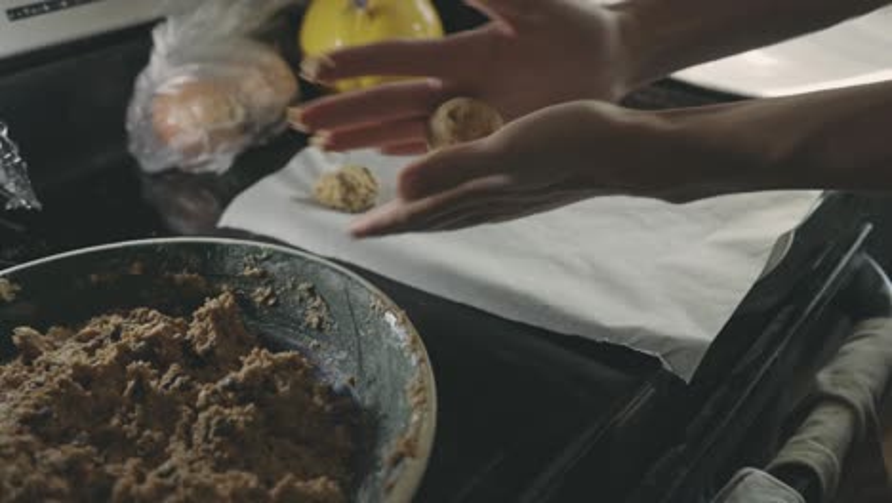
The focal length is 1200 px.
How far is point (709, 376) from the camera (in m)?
0.537
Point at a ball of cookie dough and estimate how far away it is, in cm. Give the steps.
Pixel: (462, 122)
Opposite edges: (427, 132), (498, 113)
Apparent size = √((498 - 427)² + (132 - 113)²) = 73 px
Actual size ≈ 3.6 cm
Distance from the camera = focal length × actual size / apparent size = 1200 × 3.6 / 73 = 59.2 cm
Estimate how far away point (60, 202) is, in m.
0.689
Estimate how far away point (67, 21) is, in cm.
68.0
